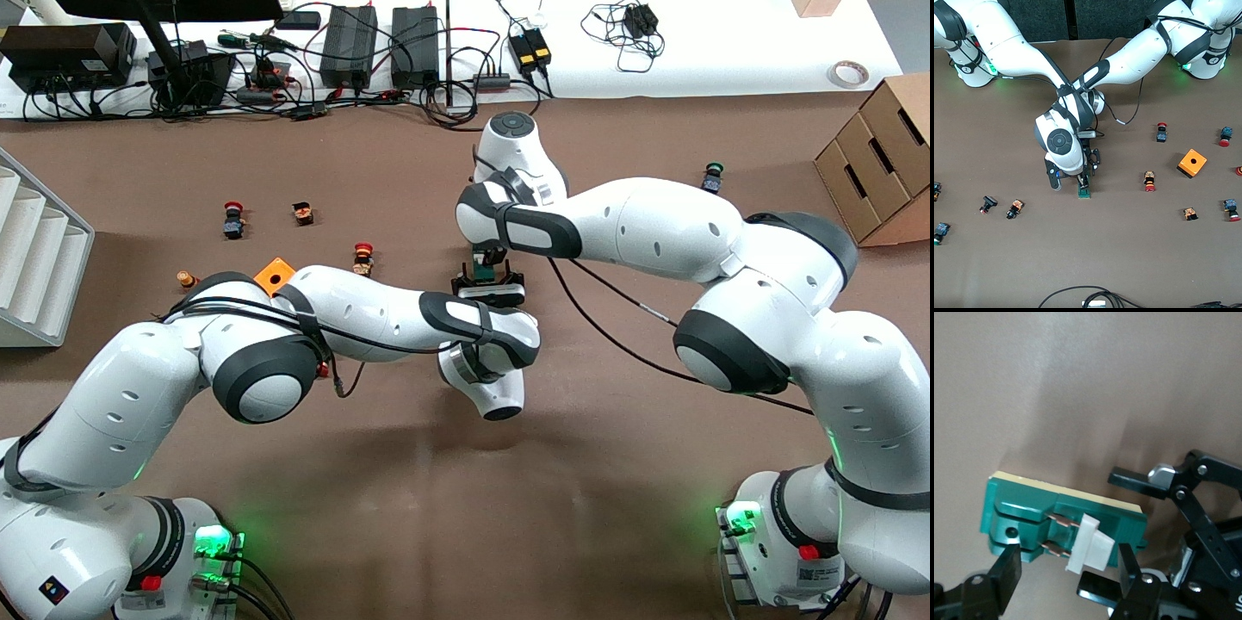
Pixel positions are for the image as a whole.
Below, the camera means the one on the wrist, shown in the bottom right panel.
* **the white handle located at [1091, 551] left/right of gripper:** right
